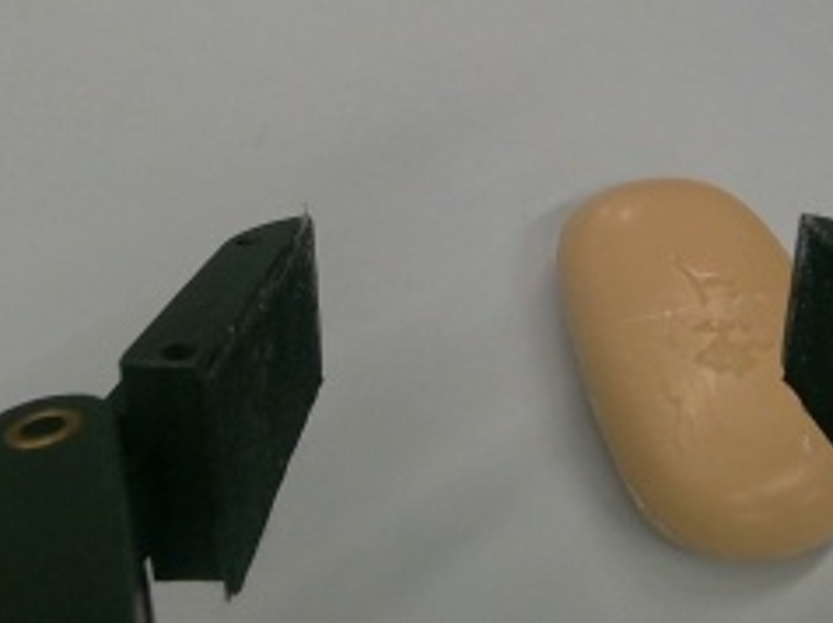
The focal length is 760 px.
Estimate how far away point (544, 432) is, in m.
0.17
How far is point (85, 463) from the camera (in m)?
0.06
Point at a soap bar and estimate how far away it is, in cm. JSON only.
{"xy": [701, 365], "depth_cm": 15.9}
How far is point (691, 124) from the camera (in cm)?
23.2
